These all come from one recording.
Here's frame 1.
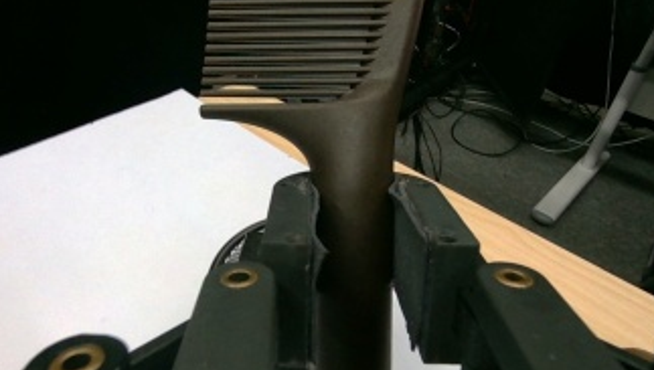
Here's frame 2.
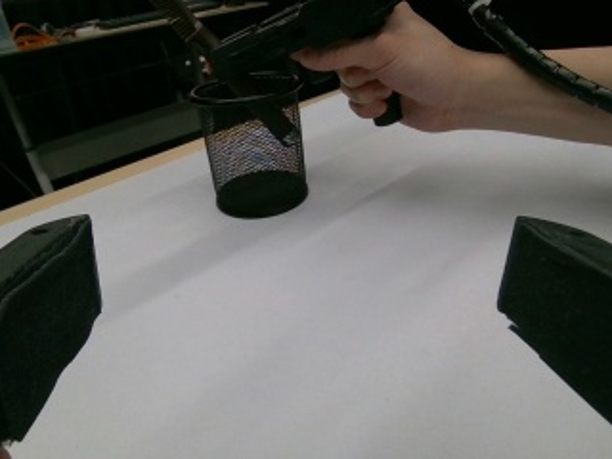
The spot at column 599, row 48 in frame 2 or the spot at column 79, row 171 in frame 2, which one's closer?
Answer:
The spot at column 599, row 48 in frame 2
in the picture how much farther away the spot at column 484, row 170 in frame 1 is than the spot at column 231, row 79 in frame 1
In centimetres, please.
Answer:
Approx. 143.9 centimetres
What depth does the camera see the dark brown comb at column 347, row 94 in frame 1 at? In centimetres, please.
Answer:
Approx. 8.3 centimetres
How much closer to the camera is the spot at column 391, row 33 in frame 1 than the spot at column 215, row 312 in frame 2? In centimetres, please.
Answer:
16.8 centimetres
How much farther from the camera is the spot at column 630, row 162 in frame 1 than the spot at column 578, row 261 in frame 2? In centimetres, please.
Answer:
151.6 centimetres
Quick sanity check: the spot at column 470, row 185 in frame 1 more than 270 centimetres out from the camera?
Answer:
Nope
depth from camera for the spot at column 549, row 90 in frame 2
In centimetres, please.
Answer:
Approx. 27.5 centimetres
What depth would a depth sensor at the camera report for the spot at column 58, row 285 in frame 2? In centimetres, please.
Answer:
Approx. 6.9 centimetres
